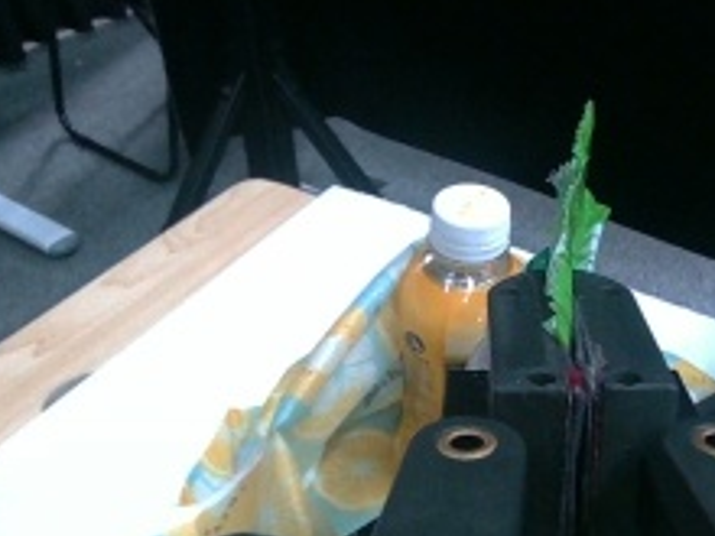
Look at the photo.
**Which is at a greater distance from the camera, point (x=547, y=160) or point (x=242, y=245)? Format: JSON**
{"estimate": "point (x=547, y=160)"}

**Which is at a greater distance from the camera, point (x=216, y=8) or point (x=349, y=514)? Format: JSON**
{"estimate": "point (x=216, y=8)"}

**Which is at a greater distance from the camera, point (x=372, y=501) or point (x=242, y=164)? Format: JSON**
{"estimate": "point (x=242, y=164)"}

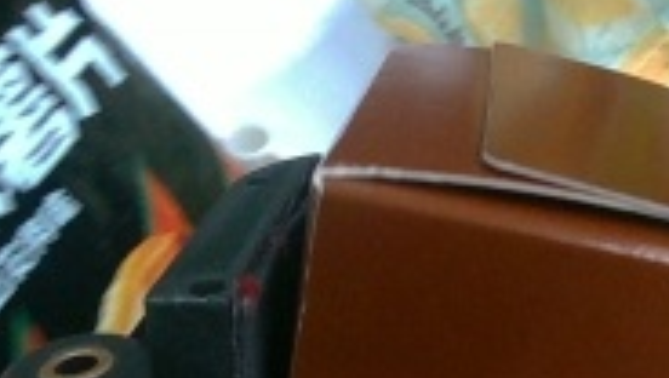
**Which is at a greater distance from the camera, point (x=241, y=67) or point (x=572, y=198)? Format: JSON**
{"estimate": "point (x=241, y=67)"}

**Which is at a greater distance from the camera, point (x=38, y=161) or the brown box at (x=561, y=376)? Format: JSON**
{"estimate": "point (x=38, y=161)"}

